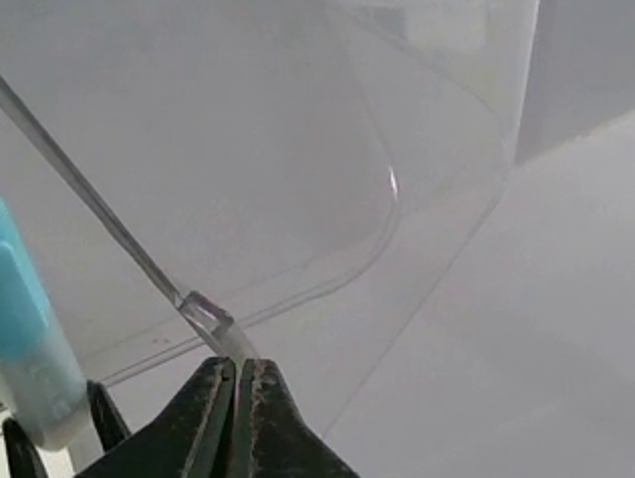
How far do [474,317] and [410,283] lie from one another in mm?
73

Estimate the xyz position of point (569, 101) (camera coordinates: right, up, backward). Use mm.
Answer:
(230, 125, -750)

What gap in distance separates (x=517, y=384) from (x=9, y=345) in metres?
0.630

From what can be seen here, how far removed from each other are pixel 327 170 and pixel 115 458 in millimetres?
541

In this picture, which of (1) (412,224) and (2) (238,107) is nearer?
(2) (238,107)

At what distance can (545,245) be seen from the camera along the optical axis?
79.7 cm

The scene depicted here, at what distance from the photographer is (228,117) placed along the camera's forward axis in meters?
0.522

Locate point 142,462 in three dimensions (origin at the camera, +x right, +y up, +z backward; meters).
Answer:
(-0.020, -0.026, -0.090)

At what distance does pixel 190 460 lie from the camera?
91 millimetres

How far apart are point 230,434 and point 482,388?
0.685 m

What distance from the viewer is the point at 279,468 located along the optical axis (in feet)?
0.292

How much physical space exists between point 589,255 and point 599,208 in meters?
0.050

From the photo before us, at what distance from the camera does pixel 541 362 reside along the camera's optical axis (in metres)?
0.756

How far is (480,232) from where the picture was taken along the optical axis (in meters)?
0.814

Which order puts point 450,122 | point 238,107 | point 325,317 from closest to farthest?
point 238,107 → point 450,122 → point 325,317

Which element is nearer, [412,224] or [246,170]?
[246,170]

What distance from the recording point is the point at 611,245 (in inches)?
30.87

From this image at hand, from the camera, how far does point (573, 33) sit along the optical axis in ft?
2.171

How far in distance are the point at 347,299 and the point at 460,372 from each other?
0.442 feet

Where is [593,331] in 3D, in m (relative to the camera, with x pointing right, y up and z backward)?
(0.259, -0.088, -0.757)

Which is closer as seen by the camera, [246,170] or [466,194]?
[246,170]

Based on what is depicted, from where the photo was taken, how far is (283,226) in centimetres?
66.9

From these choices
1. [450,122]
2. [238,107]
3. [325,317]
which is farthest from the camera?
[325,317]
